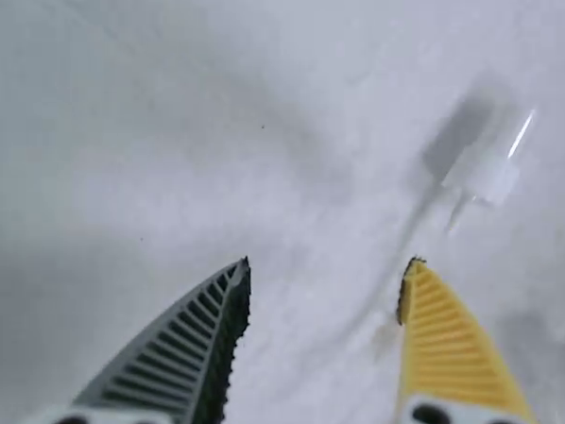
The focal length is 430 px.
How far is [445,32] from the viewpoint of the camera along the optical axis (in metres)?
0.167

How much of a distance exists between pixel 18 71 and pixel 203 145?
0.252 feet

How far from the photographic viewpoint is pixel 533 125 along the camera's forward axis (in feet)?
0.557

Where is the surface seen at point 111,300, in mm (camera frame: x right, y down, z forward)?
(-69, 36, 174)

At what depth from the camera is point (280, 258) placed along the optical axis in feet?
0.567

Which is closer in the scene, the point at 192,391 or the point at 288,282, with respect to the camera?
the point at 192,391

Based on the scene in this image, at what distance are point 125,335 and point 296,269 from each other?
75 mm

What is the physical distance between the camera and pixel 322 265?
17.3cm

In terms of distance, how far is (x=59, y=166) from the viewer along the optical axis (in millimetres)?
169

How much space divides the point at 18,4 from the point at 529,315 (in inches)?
9.38

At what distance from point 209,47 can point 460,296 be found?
141 millimetres

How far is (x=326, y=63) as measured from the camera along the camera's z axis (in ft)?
0.547

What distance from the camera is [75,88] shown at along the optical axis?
6.56 inches

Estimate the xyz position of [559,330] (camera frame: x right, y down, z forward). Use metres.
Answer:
(0.115, 0.049, 0.177)

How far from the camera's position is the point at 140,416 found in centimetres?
7.3

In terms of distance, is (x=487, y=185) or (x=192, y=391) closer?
(x=192, y=391)

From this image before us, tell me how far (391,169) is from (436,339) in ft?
0.282

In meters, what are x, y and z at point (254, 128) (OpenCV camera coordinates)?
(-0.011, -0.033, 0.168)

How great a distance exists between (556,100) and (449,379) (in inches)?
5.39

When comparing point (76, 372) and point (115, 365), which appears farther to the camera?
point (76, 372)

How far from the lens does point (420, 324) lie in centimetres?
10.4
